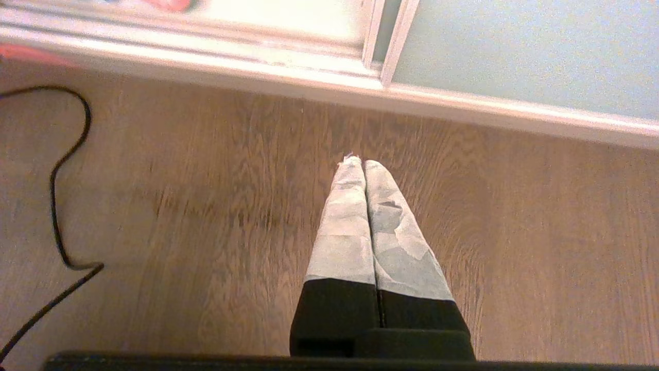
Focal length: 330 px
- From the camera, how far is the door track near <206, 57> in cm?
- 68.3 centimetres
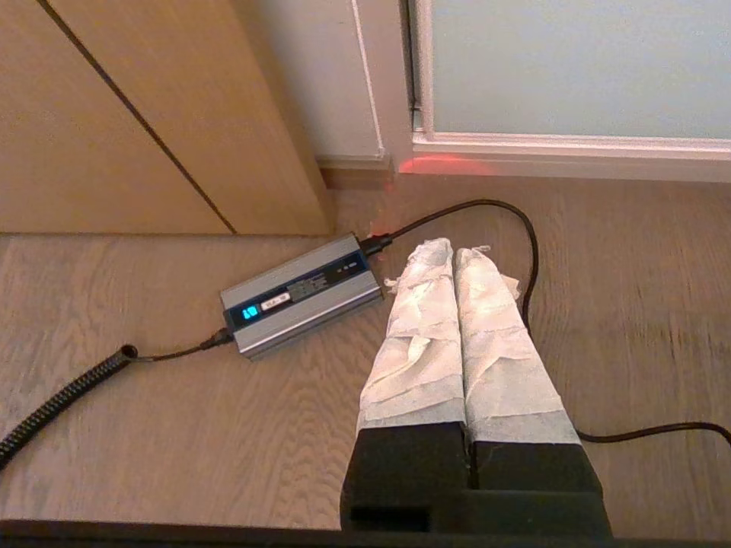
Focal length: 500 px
- From the camera, how far is the charger box near <302, 292> in cm?
- 75.8 centimetres
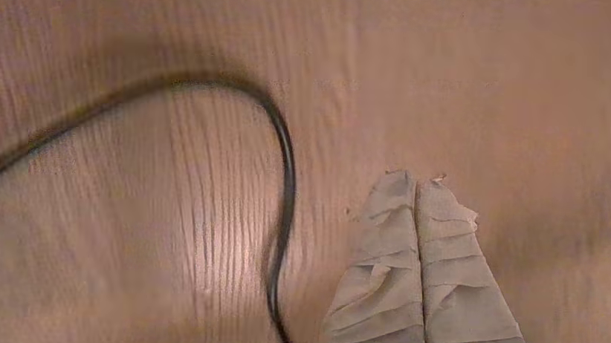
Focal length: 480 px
- From the camera, how far is the wood floor near <592, 159> in cm?
- 53.5 centimetres
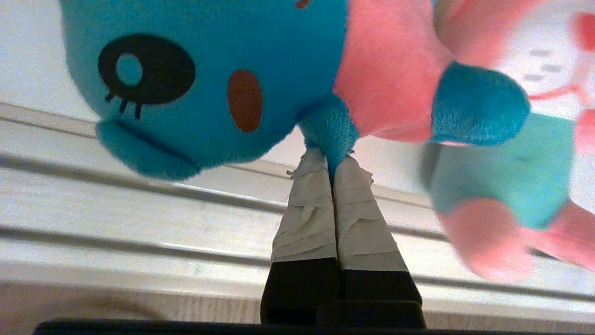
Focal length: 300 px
- From the camera, how far is point <252, 170> in cm?
- 24.2 centimetres
